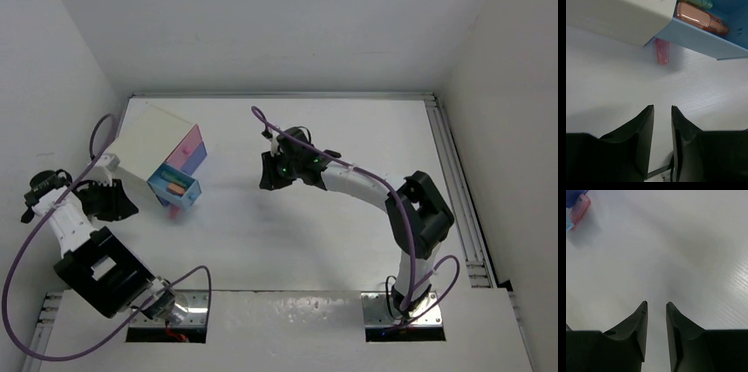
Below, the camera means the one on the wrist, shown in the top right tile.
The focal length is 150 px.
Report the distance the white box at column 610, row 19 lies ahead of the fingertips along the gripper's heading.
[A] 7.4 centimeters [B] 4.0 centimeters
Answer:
A
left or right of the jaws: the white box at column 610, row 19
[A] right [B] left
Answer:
B
